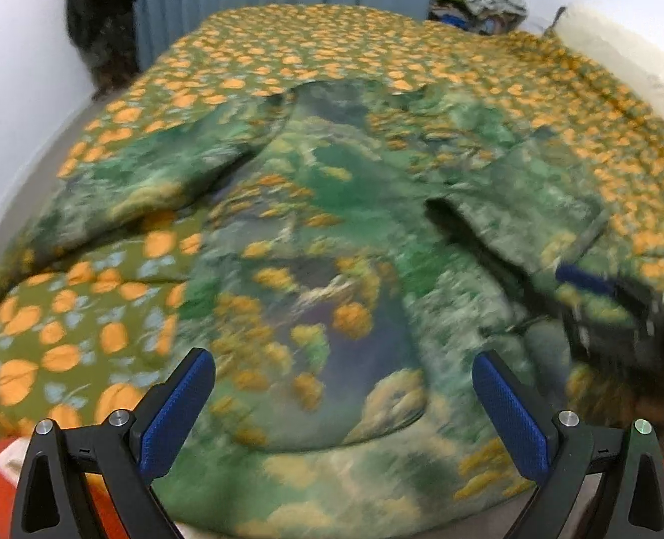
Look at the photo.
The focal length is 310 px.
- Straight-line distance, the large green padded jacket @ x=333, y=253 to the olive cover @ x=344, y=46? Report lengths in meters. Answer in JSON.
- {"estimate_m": 0.813}
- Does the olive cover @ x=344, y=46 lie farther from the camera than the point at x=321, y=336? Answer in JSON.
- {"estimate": true}
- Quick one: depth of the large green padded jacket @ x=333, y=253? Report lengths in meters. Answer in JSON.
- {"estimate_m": 0.275}
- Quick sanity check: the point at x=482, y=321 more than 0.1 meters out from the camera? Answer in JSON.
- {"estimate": true}
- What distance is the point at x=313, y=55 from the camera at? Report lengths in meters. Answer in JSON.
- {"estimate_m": 0.682}
